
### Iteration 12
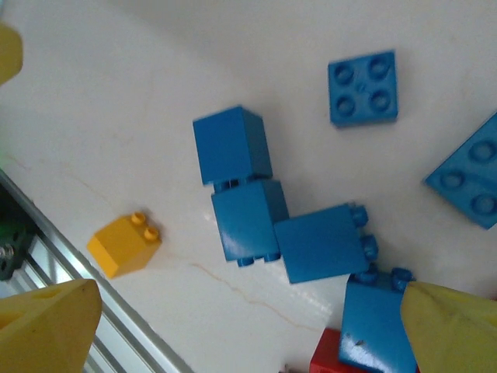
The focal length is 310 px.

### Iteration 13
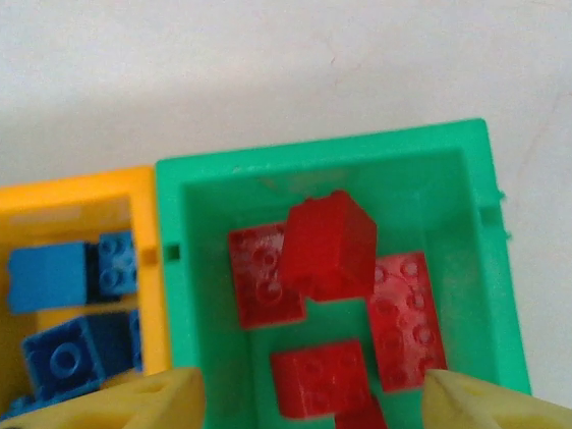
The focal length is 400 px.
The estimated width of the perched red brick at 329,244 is 4 cm.
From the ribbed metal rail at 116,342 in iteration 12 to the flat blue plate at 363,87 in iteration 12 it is 26 cm.
